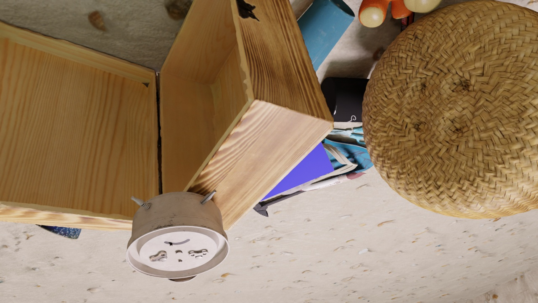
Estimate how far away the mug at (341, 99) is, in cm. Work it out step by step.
Edge pixels: (320, 85), (366, 85)
Physical size ≈ 8.4 cm
Apparent size = 366 - 320 = 46 px
Focal length ≈ 390 px
Distance = focal length * physical size / apparent size = 390 * 8.4 / 46 = 71.2 cm
